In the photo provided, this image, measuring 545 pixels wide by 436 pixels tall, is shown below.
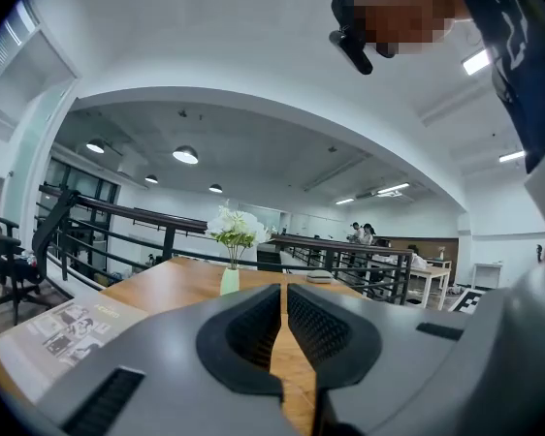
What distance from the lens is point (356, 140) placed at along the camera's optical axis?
134.8 cm

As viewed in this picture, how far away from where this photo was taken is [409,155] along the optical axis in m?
1.42

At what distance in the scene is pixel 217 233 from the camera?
325mm

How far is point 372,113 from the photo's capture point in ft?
4.46

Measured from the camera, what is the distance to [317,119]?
120.8 cm

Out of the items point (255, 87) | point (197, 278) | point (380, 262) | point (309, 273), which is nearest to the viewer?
point (197, 278)

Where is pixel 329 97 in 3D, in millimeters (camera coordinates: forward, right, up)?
(1233, 591, 1302)

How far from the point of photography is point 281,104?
43.54 inches

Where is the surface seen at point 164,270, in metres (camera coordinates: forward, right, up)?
(0.561, -0.485, -0.236)

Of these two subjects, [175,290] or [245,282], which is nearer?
[175,290]

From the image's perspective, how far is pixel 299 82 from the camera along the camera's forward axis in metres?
1.18

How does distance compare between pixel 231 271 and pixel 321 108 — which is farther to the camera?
pixel 321 108

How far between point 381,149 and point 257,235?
1833 mm

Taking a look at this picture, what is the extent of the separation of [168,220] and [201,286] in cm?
67.6

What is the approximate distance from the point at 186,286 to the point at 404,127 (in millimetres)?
3034

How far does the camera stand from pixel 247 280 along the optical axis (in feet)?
2.22

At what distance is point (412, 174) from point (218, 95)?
2670mm

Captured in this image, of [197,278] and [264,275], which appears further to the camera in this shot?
[264,275]

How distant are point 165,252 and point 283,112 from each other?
1.55m

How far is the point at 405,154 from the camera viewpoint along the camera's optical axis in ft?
4.59

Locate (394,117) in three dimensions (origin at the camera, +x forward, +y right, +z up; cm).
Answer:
(147.6, 175.8, 147.8)

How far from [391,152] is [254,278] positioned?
1.95 meters

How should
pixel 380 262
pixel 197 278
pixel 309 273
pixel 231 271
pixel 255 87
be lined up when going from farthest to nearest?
pixel 380 262 > pixel 255 87 > pixel 309 273 > pixel 197 278 > pixel 231 271
